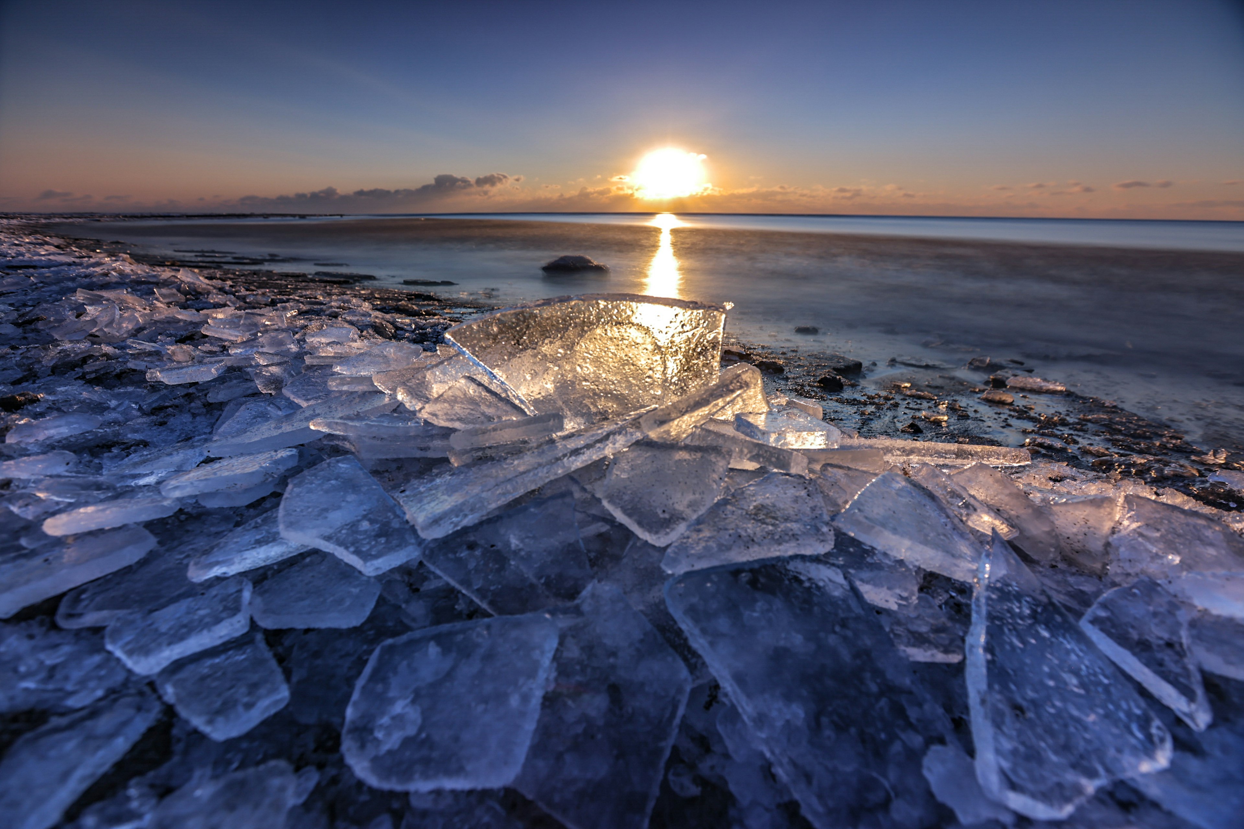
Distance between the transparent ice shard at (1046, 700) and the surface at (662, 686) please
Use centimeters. Roughly 47.1 cm in a straight line.
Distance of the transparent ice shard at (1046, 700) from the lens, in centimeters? Roughly 70.6 cm from the viewpoint.
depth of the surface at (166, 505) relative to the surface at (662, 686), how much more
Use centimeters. Looks like 13.1 cm.
